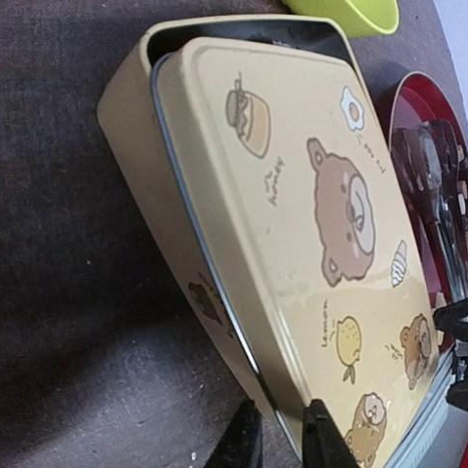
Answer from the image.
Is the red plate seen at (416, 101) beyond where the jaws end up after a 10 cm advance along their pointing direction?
yes

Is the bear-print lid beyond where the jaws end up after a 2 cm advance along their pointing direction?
yes

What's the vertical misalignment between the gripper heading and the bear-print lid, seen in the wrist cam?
up 7.7 cm

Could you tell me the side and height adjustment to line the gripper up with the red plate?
right 15.2 cm and up 9.8 cm

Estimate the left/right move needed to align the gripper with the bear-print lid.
left 0.3 cm

